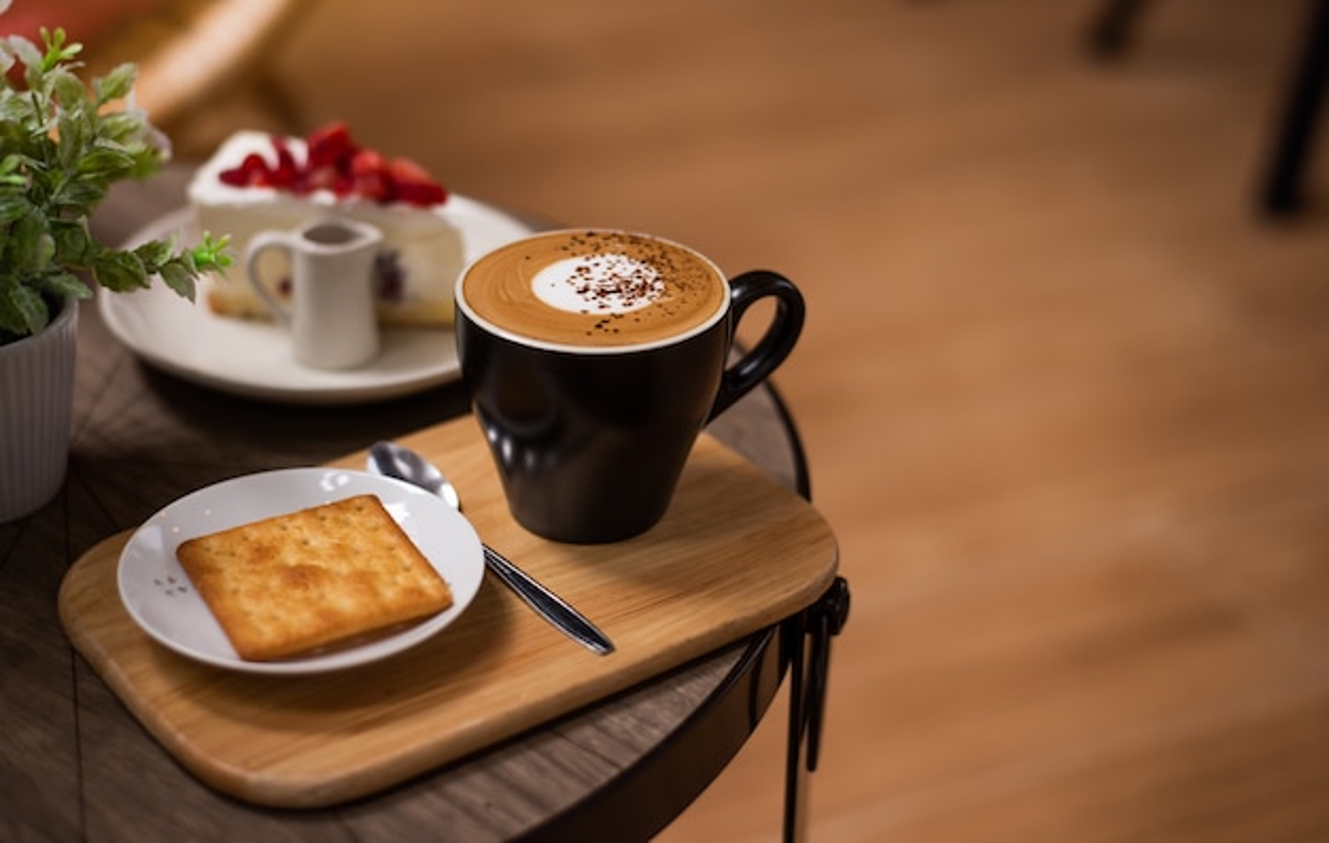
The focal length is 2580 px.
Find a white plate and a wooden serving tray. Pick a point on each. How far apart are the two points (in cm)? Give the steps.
White plate: pixel (268, 345), depth ≈ 105.6 cm
Wooden serving tray: pixel (487, 648), depth ≈ 85.1 cm
Offset in the image plane ≈ 14.9 cm
Depth offset = 105.6 - 85.1 = 20.5 cm
Distance = √(offset in the image plane² + depth offset²) = √(14.9² + 20.5²) = 25.3 cm
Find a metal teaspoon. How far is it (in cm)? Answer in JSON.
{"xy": [495, 561], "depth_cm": 89.3}
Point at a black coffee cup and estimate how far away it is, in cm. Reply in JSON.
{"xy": [610, 398], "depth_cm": 86.4}
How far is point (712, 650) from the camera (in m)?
0.871
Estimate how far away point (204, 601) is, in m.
0.845
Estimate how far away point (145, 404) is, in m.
1.015
